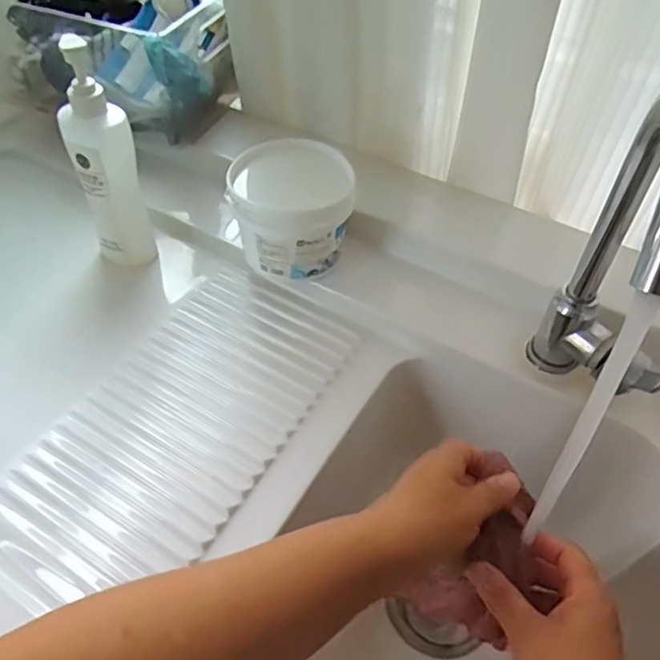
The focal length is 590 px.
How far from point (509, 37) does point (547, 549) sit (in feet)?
1.46

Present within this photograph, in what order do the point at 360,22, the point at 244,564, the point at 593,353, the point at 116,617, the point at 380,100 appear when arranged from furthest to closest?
1. the point at 380,100
2. the point at 360,22
3. the point at 593,353
4. the point at 244,564
5. the point at 116,617

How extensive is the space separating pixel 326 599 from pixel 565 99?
21.08 inches

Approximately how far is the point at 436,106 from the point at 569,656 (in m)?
0.52

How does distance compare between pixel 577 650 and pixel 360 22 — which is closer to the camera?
pixel 577 650

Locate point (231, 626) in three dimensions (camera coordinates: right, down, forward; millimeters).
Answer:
(-51, 153, 304)

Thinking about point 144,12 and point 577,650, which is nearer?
point 577,650

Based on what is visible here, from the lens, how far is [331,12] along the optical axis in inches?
23.86

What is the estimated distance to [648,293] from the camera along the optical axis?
29.5 centimetres

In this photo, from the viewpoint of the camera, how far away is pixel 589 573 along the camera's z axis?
380 millimetres

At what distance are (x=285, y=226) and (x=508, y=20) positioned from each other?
27.5 cm

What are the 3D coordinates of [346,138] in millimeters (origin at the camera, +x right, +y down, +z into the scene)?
(20, -236, 731)

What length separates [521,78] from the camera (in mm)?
571

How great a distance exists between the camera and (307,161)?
23.48 inches

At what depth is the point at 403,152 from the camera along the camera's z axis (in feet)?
2.31

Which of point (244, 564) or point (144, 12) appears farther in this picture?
point (144, 12)

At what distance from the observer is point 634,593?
0.66 meters

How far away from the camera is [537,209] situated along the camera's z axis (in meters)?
0.70

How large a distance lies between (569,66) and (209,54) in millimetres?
425

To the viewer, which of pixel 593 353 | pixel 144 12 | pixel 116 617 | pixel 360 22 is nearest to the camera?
pixel 116 617

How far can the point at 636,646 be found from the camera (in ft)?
2.08

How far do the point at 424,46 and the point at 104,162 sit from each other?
1.103ft

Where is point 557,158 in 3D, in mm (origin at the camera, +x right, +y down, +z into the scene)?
(248, -187, 646)
